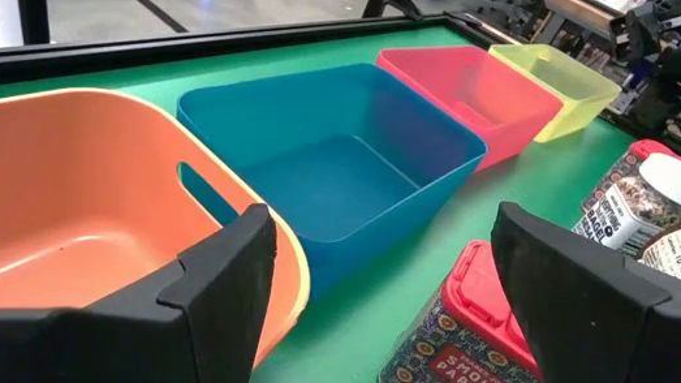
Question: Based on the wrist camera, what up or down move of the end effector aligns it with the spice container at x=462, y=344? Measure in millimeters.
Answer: down: 79 mm

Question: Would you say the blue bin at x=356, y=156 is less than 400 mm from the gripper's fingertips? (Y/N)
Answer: Y

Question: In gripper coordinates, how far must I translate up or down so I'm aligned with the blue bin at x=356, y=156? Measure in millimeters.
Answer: down: 76 mm

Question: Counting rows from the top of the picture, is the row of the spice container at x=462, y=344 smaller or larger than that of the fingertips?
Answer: larger

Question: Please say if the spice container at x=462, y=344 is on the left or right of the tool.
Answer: right

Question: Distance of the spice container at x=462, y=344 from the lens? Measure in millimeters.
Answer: 175 mm

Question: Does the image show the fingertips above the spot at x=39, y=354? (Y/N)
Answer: Y

